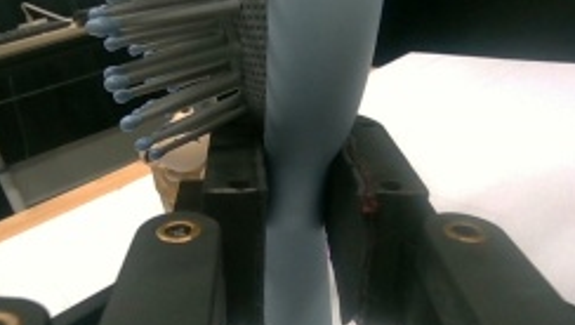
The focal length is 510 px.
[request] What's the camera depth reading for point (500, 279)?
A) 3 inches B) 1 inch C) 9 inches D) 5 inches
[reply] A
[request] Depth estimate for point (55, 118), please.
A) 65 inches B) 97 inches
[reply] A
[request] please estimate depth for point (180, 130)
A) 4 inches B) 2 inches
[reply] A
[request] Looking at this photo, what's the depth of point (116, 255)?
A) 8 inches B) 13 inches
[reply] B
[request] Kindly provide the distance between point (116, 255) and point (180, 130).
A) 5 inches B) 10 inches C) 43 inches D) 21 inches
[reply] B
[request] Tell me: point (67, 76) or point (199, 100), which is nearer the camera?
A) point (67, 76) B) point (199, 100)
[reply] B
